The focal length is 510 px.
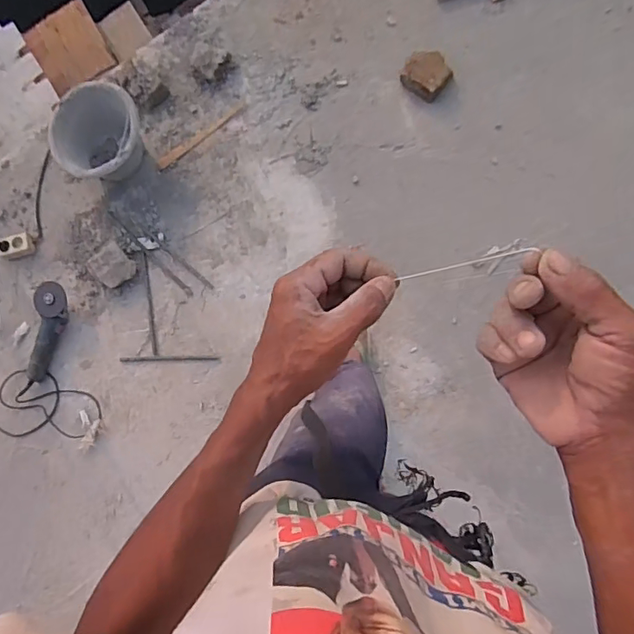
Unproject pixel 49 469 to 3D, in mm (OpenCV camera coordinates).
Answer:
(-786, 447, 1364)

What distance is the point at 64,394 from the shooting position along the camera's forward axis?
55.04 inches

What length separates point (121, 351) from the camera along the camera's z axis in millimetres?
1420

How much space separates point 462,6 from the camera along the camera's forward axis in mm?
1570

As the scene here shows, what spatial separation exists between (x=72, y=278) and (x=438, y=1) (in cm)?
127.7

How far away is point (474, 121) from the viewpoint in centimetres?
148.9

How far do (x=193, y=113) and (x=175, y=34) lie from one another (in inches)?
9.44

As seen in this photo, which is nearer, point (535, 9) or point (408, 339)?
point (408, 339)

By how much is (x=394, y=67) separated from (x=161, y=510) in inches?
57.19

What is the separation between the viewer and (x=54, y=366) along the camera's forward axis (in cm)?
140.5

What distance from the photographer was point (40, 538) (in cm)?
132.7

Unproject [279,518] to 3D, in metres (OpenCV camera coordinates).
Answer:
(-0.030, 0.155, 0.374)

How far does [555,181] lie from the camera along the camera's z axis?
4.730 ft

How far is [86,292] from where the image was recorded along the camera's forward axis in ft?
4.746

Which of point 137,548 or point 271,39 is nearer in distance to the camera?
point 137,548

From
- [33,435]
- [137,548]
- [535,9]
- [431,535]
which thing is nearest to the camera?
[137,548]

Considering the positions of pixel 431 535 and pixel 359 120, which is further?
pixel 359 120

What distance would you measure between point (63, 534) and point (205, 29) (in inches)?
60.06

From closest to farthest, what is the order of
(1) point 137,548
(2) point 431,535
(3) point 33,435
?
1. (1) point 137,548
2. (2) point 431,535
3. (3) point 33,435

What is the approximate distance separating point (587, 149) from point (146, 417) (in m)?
1.355

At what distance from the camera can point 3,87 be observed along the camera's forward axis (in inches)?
69.56

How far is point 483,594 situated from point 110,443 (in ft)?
4.167

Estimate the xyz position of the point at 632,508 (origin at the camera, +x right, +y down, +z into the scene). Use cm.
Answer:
(20.2, 12.7, 35.0)
